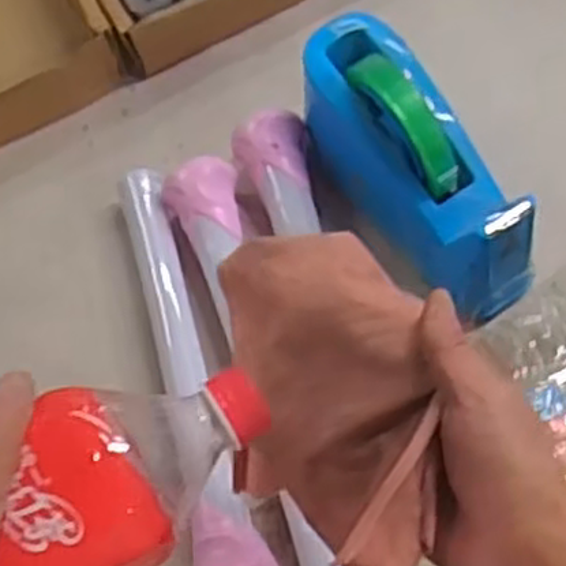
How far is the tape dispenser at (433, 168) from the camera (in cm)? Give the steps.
Endpoints: (311, 33), (524, 296)
True span ~ 22.3 cm
Apparent span = sqrt((524 - 311)**2 + (296 - 33)**2) = 338 px
Focal length ~ 930 px
Depth = focal length * true span / apparent span = 930 * 22.3 / 338 = 61.4 cm
